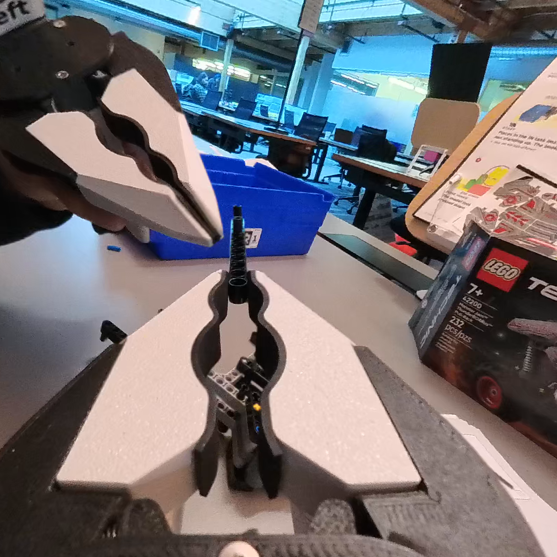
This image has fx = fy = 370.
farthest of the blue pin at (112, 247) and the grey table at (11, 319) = the blue pin
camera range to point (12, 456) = 0.060 metres
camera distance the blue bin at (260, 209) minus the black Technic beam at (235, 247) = 0.338 metres
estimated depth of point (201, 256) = 0.491 metres
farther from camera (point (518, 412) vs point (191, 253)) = point (191, 253)
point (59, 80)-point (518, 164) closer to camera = point (59, 80)
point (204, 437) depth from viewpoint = 0.068 metres
